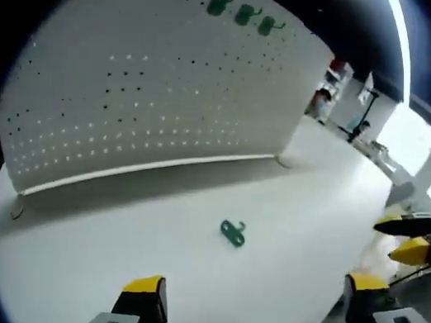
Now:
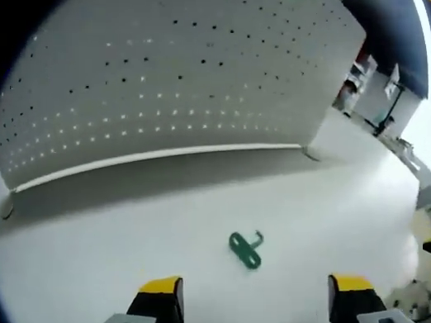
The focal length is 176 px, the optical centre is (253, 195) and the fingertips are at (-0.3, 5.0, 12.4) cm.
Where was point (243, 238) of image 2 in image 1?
[231, 224]
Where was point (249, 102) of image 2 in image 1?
[228, 115]
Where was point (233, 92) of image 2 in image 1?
[214, 107]
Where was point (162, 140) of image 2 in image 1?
[152, 154]
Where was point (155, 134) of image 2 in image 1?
[146, 149]
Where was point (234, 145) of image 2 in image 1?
[215, 155]
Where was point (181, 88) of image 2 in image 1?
[167, 111]
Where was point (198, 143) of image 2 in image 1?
[183, 156]
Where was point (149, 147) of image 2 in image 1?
[141, 160]
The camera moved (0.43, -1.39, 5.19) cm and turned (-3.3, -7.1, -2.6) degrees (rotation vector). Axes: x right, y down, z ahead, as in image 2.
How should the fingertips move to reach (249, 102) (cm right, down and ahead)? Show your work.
Same point in image 1: (228, 115)
Lens distortion: too large to triangulate
Estimated depth ≈ 26.0 cm
Right of the camera ≈ -0.7 cm
Down from the camera ≈ -15.3 cm
Offset = (right, down, depth) − fingertips = (-0.7, -15.3, 26.0) − (-0.3, 5.0, 12.4) = (-0.4, -20.3, 13.6) cm
Between the fingers? no
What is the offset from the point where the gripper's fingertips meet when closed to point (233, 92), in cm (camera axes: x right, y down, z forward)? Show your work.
Same point in image 1: (214, 107)
Lens distortion: too large to triangulate
Estimated depth ≈ 23.3 cm
Right of the camera ≈ -3.1 cm
Down from the camera ≈ -15.5 cm
Offset = (right, down, depth) − fingertips = (-3.1, -15.5, 23.3) − (-0.3, 5.0, 12.4) = (-2.8, -20.5, 10.9) cm
Between the fingers? no
